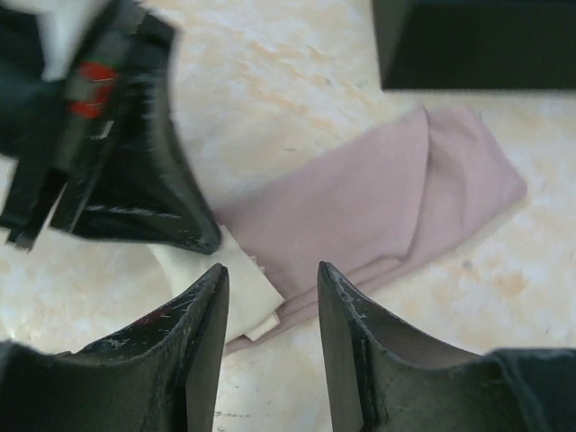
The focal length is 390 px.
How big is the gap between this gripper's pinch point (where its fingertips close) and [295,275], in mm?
90

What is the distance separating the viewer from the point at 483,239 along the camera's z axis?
0.250 metres

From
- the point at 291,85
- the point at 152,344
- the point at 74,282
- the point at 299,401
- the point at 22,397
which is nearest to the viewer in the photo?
the point at 22,397

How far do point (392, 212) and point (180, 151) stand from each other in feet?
0.465

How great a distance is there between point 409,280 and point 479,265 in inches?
1.85

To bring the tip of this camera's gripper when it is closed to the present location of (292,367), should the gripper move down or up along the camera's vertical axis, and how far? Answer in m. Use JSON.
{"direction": "down", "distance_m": 0.063}

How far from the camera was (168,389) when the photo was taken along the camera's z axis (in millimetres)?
67

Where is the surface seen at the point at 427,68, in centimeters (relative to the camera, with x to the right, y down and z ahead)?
(9.9, -10.4, 27.5)

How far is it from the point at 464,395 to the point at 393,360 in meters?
0.022

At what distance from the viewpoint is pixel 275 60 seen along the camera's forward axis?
309 millimetres

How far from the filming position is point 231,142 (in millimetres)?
276

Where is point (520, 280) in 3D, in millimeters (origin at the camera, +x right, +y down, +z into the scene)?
(144, 40, 240)

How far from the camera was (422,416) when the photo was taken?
0.051 metres

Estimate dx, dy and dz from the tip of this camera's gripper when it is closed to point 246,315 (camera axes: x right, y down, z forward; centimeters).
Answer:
(-1.8, 3.5, 7.4)

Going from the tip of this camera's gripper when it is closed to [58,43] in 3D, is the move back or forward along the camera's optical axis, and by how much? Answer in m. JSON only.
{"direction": "back", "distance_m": 0.036}

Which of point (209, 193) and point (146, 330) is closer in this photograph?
point (146, 330)

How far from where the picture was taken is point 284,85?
0.980ft

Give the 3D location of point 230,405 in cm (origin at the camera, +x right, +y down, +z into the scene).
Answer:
(-3.1, 10.1, 20.6)

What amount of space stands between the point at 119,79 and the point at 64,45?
0.057ft

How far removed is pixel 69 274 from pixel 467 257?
9.69 inches

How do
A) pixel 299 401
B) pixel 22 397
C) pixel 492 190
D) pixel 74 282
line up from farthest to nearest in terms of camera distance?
pixel 492 190, pixel 74 282, pixel 299 401, pixel 22 397

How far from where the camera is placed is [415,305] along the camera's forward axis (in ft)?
0.759

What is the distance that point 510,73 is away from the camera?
27.7cm

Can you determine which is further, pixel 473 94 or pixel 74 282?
pixel 473 94

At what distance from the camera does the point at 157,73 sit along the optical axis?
0.448 feet

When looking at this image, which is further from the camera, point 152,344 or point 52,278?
point 52,278

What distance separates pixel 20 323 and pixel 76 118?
0.509 feet
